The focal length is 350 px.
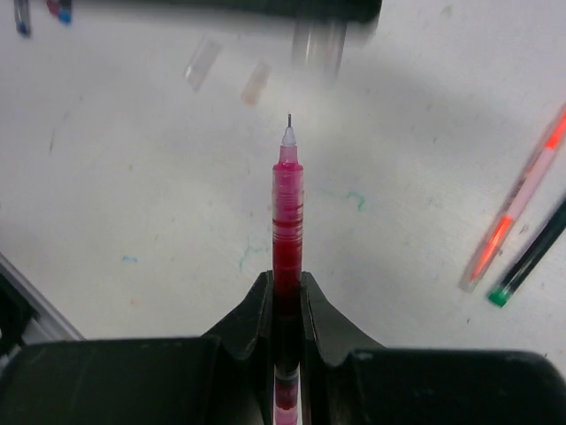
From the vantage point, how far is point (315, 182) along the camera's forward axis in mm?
256

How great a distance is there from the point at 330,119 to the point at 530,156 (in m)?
0.13

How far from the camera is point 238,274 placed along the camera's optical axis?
0.27m

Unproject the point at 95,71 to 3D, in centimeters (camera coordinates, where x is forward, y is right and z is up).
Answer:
(32.4, -18.3, 13.8)

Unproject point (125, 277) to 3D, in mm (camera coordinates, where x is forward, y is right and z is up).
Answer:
(294, -140, -51)

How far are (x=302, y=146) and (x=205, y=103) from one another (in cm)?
9.3

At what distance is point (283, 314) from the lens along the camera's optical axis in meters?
0.11

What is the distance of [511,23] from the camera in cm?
22.9

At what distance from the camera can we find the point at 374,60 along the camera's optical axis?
0.828ft

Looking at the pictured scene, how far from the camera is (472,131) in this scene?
0.755ft

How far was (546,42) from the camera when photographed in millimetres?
223

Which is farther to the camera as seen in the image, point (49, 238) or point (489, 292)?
point (49, 238)

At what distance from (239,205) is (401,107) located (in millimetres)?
139

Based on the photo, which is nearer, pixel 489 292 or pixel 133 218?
pixel 489 292

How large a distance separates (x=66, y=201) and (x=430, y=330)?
12.82 inches

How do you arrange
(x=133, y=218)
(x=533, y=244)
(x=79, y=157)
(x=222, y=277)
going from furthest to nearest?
(x=79, y=157), (x=133, y=218), (x=222, y=277), (x=533, y=244)

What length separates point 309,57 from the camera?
0.27 m

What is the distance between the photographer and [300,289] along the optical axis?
0.375 feet

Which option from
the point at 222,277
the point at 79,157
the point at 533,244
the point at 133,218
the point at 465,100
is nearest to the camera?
the point at 533,244

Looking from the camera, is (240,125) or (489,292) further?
(240,125)

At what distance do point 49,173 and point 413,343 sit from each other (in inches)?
13.75

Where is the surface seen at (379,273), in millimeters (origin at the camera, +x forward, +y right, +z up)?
(238, 61, -38)

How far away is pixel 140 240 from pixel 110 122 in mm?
113
